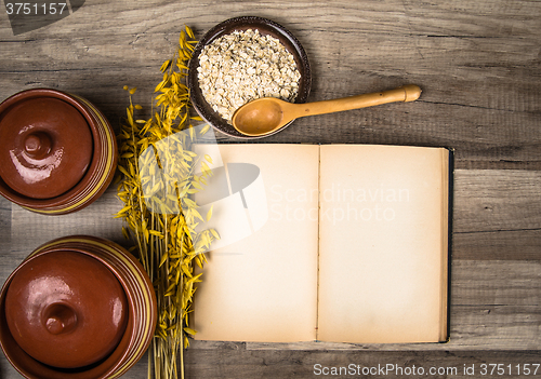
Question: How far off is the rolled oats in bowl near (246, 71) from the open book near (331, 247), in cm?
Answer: 22.5 centimeters

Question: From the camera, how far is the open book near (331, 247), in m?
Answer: 0.457 meters

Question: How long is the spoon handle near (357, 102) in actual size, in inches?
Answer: 5.7 inches

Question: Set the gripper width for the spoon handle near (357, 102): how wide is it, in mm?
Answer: 15 millimeters

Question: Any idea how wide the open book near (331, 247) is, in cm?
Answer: 30.6 centimeters

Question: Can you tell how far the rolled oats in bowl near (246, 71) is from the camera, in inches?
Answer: 16.5 inches

